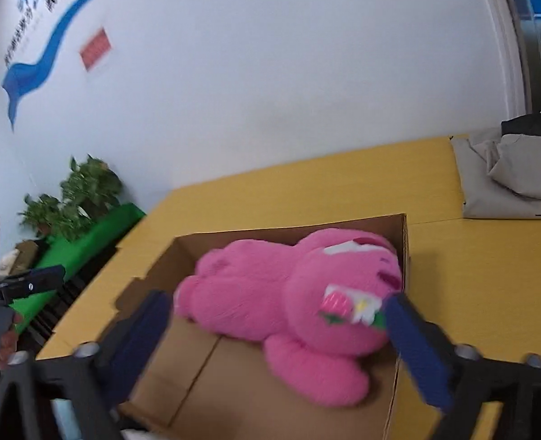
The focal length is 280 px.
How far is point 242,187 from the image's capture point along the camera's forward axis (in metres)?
0.911

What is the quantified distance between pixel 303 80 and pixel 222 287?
667 mm

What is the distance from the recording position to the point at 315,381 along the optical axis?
268mm

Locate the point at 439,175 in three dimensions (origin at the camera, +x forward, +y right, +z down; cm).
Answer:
(54.7, 38.8, -10.0)

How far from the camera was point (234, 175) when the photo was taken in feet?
3.453

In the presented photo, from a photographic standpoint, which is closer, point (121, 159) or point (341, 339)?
point (341, 339)

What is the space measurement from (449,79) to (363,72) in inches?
10.31

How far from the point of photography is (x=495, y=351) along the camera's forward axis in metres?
0.217

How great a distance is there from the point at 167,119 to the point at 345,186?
74.7cm

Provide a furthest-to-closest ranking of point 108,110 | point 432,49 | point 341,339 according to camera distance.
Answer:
point 108,110
point 432,49
point 341,339

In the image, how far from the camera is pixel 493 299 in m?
0.270

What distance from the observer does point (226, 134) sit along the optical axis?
95.9cm

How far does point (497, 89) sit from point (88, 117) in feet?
5.579

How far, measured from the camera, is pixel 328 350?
11.03 inches

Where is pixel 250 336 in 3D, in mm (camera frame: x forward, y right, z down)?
(350, -27, 157)

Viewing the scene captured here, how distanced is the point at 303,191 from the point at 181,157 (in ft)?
2.004

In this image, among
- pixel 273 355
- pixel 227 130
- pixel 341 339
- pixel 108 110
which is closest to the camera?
pixel 341 339

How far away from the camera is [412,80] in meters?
0.643

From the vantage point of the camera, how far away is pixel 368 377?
251 millimetres

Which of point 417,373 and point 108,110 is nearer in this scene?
point 417,373

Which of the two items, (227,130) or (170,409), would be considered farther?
(227,130)

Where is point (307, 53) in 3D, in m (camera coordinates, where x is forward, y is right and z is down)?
(0.700, 0.106, -0.484)

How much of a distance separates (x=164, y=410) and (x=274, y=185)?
65.9cm
